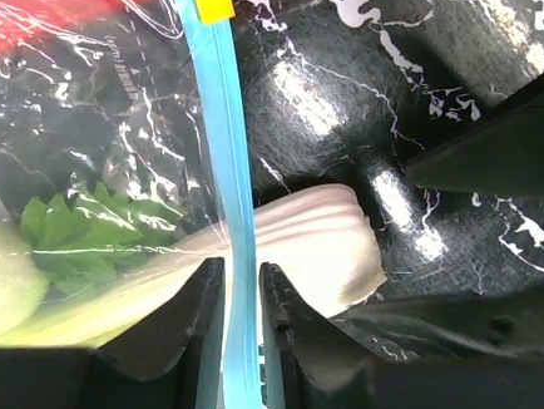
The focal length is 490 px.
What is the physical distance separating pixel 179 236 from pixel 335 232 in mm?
77

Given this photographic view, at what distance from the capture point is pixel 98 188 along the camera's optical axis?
0.786 feet

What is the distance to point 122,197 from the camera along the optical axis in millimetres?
240

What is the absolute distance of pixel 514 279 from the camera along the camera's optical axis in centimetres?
25.0

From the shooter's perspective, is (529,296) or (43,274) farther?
(43,274)

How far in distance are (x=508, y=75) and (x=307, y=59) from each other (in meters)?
0.092

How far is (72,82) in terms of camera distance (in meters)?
0.220

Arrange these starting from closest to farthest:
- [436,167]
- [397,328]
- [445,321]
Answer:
[445,321], [397,328], [436,167]

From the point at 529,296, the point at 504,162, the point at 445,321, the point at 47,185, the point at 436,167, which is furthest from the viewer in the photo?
the point at 47,185

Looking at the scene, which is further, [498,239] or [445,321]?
[498,239]

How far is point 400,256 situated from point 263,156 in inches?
3.30

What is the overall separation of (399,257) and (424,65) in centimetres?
9.1

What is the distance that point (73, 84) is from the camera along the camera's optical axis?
22.1 centimetres

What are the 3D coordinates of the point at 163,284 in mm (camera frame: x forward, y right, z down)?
(227, -51, 37)

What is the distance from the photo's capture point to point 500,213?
241 mm

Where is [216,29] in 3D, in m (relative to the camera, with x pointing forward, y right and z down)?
(0.149, -0.017, -0.053)

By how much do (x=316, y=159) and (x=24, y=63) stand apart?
0.137 metres

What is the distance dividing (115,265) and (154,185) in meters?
0.045

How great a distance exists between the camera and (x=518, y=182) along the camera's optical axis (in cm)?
19.5

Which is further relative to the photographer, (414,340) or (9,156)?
(9,156)

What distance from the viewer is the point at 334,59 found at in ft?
0.722

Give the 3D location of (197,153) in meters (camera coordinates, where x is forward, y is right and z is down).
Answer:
(0.229, -0.035, -0.024)

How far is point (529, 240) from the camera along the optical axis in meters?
0.246
